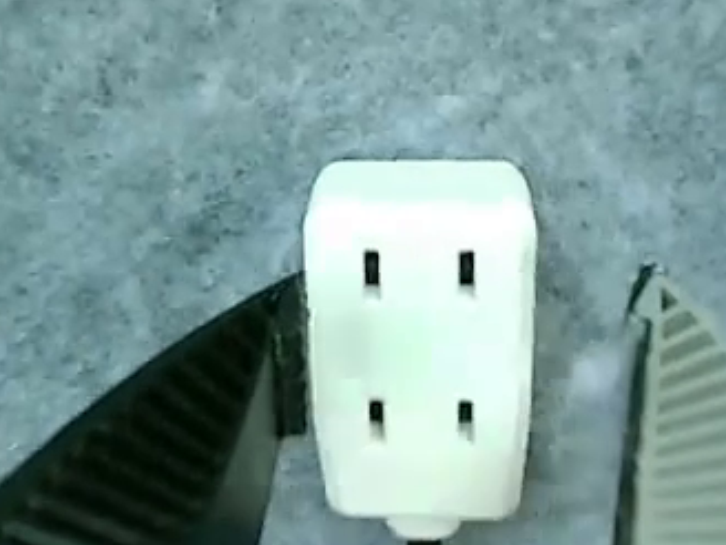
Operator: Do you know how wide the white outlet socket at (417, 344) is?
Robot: 1.2 in wide.
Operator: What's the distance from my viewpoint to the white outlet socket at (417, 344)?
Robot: The camera is 5.2 in from the white outlet socket at (417, 344).
